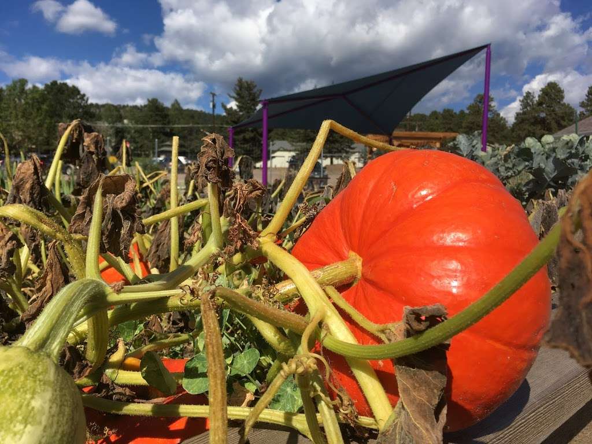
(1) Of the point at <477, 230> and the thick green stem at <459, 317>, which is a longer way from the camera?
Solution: the point at <477, 230>
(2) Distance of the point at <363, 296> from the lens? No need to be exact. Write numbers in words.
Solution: seventy-seven centimetres
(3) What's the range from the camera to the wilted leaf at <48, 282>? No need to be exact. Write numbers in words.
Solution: seventy-nine centimetres
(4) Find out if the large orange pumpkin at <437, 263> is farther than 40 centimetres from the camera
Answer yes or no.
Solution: yes
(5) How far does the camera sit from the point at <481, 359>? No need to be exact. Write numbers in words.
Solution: seventy-four centimetres
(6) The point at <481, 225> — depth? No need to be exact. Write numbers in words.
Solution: seventy-five centimetres
